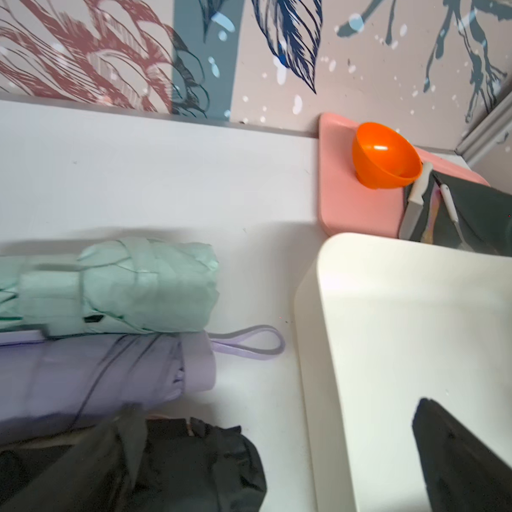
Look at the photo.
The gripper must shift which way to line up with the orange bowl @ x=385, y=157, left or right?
right

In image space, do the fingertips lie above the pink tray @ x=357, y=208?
no

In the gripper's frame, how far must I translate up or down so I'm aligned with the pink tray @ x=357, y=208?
down: 52mm

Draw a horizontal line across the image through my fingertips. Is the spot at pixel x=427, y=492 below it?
yes

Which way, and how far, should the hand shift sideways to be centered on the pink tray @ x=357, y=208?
right: 115mm

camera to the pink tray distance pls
approx. 423mm

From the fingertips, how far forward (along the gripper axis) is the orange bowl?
approx. 409mm

